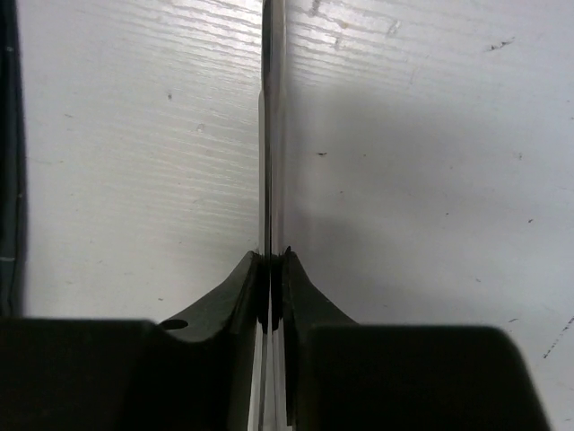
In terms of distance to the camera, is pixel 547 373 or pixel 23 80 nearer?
pixel 23 80

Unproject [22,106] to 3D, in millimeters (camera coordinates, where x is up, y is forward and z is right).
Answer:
(45, 136, -103)

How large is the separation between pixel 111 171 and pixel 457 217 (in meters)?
0.141

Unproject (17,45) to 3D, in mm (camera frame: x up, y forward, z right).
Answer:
(64, 128, -99)

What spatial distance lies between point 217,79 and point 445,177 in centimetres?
9.3

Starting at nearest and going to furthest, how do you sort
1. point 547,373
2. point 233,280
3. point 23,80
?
1. point 233,280
2. point 23,80
3. point 547,373

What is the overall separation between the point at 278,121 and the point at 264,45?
27 mm

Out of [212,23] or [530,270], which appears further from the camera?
[530,270]

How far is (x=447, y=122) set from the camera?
0.127 meters

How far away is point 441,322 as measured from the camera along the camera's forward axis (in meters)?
0.155

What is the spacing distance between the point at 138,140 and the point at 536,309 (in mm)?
181

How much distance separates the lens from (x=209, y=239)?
15.0 centimetres

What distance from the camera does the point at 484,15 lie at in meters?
0.115

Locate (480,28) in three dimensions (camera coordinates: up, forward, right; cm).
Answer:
(6.5, 11.7, 6.5)

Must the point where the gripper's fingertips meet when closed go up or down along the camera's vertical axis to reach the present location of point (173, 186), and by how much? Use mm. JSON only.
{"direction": "up", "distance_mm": 31}

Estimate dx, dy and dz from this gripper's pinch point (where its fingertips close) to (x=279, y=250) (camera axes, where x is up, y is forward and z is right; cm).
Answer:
(0.4, 0.0, 0.3)

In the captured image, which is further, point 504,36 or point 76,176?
point 76,176

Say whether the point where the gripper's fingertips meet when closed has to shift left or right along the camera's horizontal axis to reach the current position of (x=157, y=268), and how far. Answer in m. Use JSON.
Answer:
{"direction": "left", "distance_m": 0.052}

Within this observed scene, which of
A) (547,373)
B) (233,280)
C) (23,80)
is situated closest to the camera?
(233,280)

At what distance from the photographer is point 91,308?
0.549ft

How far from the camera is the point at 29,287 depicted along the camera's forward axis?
16.6 cm

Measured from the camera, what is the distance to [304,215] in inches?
5.65

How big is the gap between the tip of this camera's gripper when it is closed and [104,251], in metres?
0.076

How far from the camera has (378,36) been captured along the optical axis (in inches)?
4.71

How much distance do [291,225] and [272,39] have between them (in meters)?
0.070

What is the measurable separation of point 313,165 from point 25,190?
12.3cm

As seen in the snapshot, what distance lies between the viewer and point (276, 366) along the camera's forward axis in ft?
0.508
